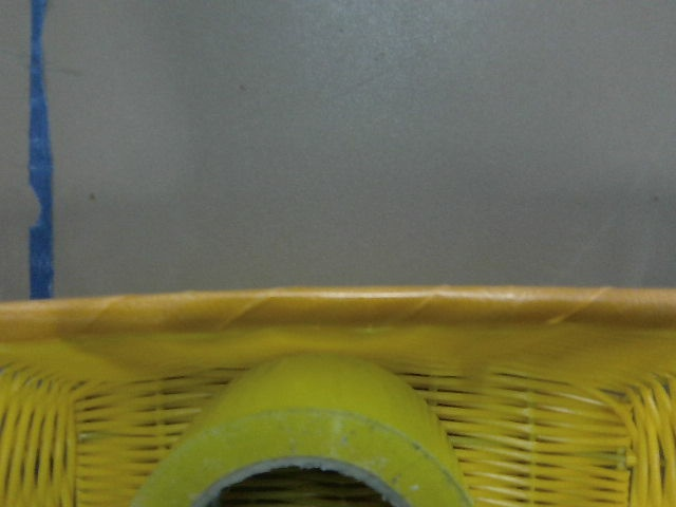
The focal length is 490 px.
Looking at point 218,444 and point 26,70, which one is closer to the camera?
point 218,444

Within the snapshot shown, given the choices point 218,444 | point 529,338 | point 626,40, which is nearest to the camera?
point 218,444

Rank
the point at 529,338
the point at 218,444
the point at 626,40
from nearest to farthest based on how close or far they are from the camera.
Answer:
the point at 218,444 < the point at 529,338 < the point at 626,40

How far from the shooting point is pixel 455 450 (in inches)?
7.32

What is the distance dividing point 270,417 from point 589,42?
187mm

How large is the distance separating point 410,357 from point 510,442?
2.03 inches

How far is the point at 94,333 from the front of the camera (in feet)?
0.519

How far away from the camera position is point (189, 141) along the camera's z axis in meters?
0.197

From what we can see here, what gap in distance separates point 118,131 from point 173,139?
0.89 inches

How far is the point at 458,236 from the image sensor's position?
19.6cm

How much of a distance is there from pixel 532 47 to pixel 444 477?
0.165 meters

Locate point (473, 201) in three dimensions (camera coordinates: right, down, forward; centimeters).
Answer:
(5.4, -2.0, 19.6)

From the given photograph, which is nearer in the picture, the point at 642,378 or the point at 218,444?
the point at 218,444

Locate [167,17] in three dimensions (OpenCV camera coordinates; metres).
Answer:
(-0.069, -0.095, 0.196)

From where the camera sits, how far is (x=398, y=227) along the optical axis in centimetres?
19.6

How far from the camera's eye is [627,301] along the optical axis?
0.430ft

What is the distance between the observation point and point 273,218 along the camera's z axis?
19.7cm

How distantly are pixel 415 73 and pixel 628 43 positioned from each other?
8.7 centimetres

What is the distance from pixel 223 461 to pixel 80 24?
0.177m

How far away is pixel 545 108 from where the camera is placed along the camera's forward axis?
0.196 meters

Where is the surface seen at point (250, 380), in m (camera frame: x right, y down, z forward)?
(-0.030, 0.043, 0.163)

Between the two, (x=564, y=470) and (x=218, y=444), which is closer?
(x=218, y=444)

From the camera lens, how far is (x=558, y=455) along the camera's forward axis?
0.614 ft
